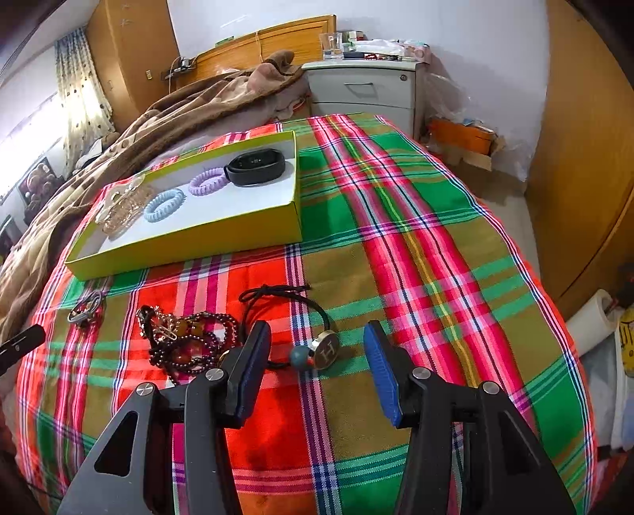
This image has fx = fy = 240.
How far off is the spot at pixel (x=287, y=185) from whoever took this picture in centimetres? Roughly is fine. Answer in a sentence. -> The spot at pixel (x=287, y=185) sits about 22 centimetres away.
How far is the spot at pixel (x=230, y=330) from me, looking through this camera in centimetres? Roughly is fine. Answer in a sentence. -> It's about 14 centimetres away.
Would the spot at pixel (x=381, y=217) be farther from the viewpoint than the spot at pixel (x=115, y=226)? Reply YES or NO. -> NO.
